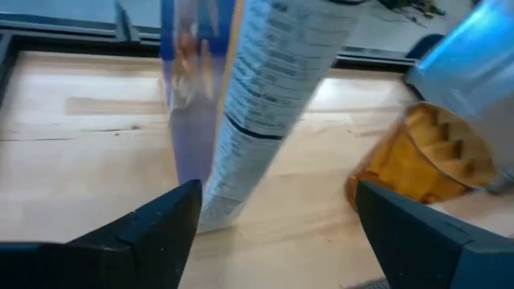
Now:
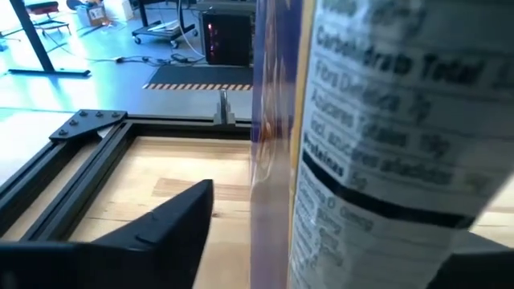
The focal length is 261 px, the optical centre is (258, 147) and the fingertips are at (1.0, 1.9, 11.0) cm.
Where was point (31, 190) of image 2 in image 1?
out of view
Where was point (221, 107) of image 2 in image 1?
[122, 22]
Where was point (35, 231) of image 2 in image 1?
out of view
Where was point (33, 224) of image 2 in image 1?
out of view
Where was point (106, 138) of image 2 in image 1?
out of view
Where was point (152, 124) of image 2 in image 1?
[39, 37]
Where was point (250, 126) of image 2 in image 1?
[158, 44]
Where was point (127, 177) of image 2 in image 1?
[27, 98]
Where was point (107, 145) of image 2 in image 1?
out of view
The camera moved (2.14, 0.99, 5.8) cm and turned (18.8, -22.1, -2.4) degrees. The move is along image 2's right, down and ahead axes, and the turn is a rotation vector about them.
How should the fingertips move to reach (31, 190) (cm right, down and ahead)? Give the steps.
Same point in image 1: out of view, so can't triangulate
Depth by eye ≈ 24.4 cm
Right of the camera ≈ -21.5 cm
Down from the camera ≈ 4.1 cm
Offset = (right, down, depth) - fingertips = (-21.5, 4.1, 24.4) - (1.0, 1.9, 11.0) = (-22.5, 2.2, 13.4) cm
Between the fingers? no
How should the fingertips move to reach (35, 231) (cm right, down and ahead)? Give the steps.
Same point in image 1: out of view, so can't triangulate
Depth by eye ≈ 20.1 cm
Right of the camera ≈ -17.4 cm
Down from the camera ≈ 6.6 cm
Offset = (right, down, depth) - fingertips = (-17.4, 6.6, 20.1) - (1.0, 1.9, 11.0) = (-18.4, 4.7, 9.1) cm
Between the fingers? no
